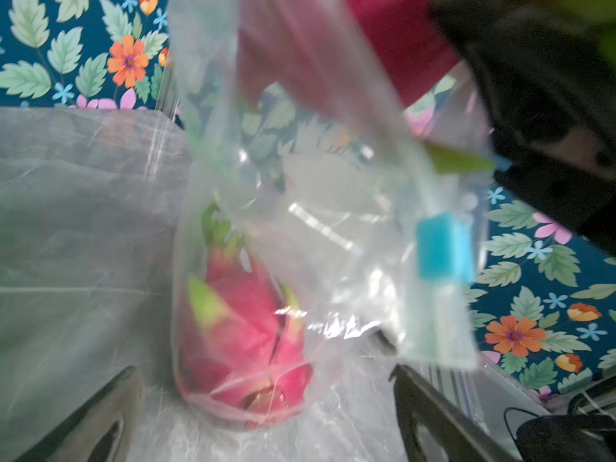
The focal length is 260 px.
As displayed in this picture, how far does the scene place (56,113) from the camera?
1.150 feet

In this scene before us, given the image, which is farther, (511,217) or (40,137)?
(511,217)

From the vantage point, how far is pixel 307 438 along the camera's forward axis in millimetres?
251

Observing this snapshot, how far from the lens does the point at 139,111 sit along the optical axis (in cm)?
49.7

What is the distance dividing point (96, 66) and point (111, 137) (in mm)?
137

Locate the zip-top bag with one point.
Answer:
[335, 180]

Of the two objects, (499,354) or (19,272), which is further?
(499,354)

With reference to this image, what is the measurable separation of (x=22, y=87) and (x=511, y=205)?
0.817m

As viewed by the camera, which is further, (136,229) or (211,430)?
(136,229)

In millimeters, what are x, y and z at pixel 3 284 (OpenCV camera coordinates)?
(-254, 42, 180)

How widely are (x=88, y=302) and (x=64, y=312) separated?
18 millimetres

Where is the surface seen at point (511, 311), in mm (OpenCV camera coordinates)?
(394, 149, 569)

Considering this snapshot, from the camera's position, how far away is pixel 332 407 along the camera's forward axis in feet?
0.961

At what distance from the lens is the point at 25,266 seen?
19.8 centimetres

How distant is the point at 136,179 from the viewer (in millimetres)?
356

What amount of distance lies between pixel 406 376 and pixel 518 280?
22.78 inches

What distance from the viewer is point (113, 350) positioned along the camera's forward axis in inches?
7.85

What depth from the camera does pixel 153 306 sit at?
24.6 cm
